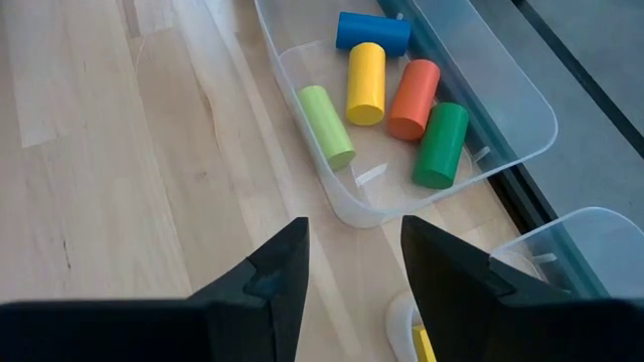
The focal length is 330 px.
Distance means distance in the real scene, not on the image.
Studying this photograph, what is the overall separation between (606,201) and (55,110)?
5.367 ft

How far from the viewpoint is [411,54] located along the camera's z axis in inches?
11.79

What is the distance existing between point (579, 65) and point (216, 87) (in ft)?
5.929

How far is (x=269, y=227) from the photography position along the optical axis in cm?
24.3

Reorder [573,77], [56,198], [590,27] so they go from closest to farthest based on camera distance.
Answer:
[56,198]
[573,77]
[590,27]

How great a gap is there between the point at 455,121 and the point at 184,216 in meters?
0.216

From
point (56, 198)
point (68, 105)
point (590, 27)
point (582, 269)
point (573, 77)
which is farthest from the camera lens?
point (590, 27)

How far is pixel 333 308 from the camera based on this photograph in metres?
0.226

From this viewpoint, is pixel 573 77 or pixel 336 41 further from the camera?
pixel 573 77

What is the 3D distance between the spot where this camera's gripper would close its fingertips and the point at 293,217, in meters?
0.142

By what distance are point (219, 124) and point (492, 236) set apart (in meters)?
0.235

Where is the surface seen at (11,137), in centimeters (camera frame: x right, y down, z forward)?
(-24.7, -3.5, 25.6)

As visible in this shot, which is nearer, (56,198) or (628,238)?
(628,238)

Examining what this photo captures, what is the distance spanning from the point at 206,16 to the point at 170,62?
62 mm

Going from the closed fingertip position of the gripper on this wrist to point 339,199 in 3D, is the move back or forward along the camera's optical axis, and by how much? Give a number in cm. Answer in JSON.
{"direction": "forward", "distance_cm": 10.0}

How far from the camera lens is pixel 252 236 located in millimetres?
240

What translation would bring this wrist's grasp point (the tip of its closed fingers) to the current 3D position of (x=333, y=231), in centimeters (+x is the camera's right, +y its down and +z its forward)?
(-0.3, 1.9, 13.6)

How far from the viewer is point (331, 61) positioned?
29.9 cm

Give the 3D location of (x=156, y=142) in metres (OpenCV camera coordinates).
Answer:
(-0.135, -0.032, 0.262)

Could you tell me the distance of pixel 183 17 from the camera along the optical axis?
310 mm

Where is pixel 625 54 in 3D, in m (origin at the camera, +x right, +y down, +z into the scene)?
(1.419, -0.597, 1.520)

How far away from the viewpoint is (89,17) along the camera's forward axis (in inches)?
11.96

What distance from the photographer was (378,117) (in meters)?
0.260

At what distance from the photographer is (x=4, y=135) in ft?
0.843

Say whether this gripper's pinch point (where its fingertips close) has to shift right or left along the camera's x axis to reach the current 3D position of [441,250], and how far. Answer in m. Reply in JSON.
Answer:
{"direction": "right", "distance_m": 0.017}

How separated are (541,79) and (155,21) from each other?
1.638 m
